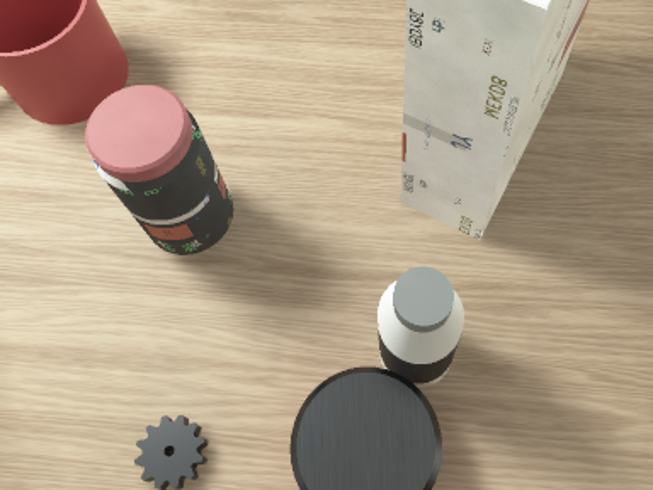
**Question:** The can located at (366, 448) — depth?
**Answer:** 0.418 m.

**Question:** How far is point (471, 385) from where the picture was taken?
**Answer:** 0.459 m.

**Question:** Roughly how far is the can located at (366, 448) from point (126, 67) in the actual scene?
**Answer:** 0.337 m.

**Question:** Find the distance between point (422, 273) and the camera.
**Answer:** 0.365 m.

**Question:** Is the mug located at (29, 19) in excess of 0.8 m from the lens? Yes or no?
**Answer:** No.

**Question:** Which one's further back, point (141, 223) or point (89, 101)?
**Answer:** Point (89, 101).

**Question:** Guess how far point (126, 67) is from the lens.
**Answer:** 0.561 m.

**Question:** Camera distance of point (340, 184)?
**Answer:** 0.515 m.

